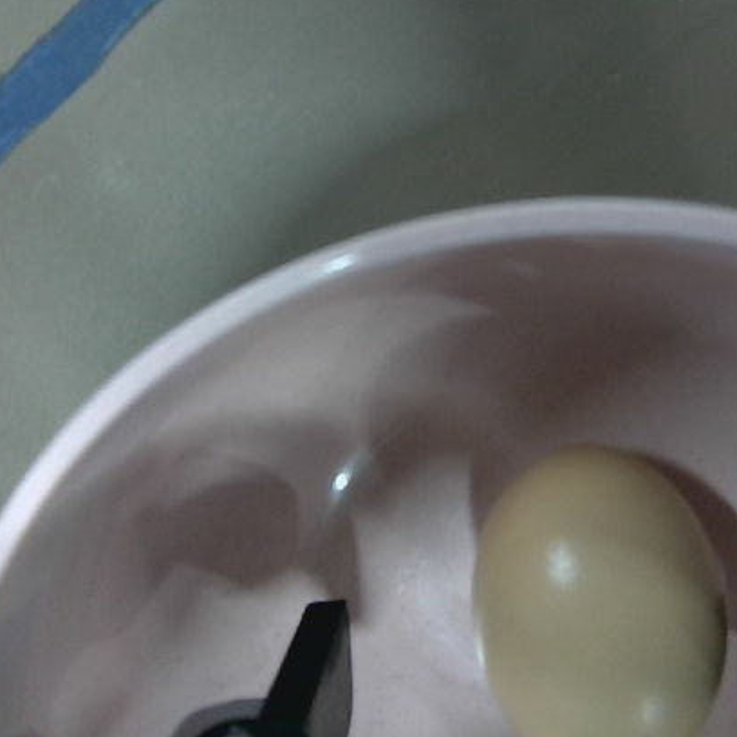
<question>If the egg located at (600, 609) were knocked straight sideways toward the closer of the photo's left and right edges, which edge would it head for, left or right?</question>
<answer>right</answer>
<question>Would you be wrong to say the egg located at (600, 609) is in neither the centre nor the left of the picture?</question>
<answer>no</answer>
